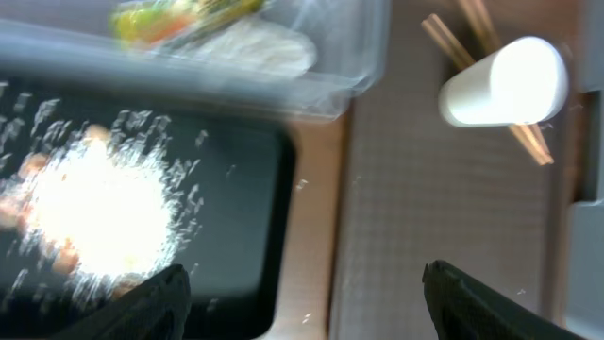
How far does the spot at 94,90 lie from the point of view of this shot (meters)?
Maybe 0.251 m.
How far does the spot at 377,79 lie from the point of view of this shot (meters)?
Maybe 0.324 m.
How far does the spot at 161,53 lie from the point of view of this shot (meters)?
Maybe 0.238 m.
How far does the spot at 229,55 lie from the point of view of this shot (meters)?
Maybe 0.259 m.
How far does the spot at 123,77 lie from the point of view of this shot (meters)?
Maybe 0.254 m.
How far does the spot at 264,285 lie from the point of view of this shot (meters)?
Maybe 0.288 m.
